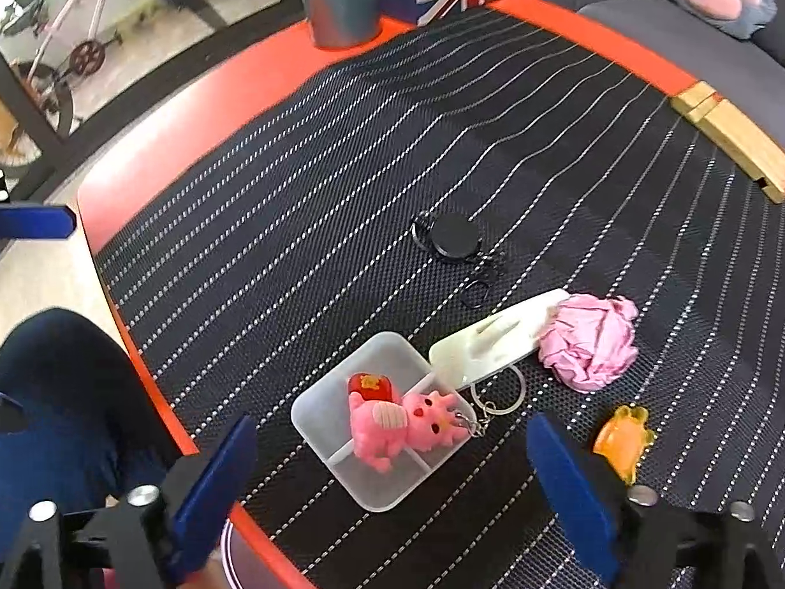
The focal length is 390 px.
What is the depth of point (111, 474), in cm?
23.0
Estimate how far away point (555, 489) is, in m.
0.087
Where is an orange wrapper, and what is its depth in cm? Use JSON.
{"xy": [622, 440], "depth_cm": 13.5}
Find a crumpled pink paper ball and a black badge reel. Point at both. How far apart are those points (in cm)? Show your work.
Crumpled pink paper ball: pixel (588, 350), depth ~ 13.5 cm
Black badge reel: pixel (450, 235), depth ~ 18.3 cm
Gap in the image plane ~ 6.9 cm
Depth gap = 18.3 - 13.5 = 4.8 cm
Straight-line distance = sqrt(gap in the image plane**2 + depth gap**2) = sqrt(6.9**2 + 4.8**2) = 8.4 cm
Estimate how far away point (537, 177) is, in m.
0.204
